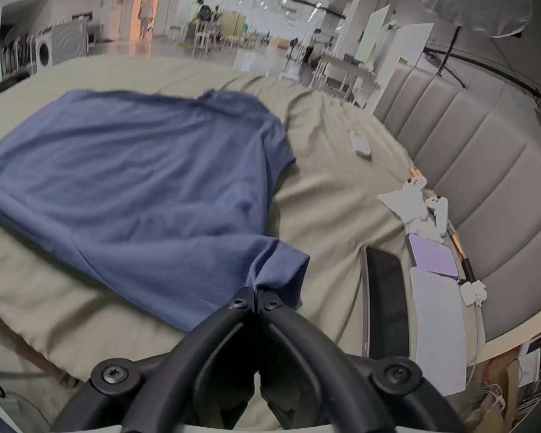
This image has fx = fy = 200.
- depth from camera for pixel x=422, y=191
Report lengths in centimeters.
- Estimated at 41.4 cm.
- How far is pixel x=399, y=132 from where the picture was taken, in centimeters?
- Around 69.8 cm.
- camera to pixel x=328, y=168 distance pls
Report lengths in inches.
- 15.3 in or so.
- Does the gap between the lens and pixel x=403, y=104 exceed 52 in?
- no
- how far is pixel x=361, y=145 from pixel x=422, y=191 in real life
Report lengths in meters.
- Straight line: 0.206 m.
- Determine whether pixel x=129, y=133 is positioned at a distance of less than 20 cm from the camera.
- no
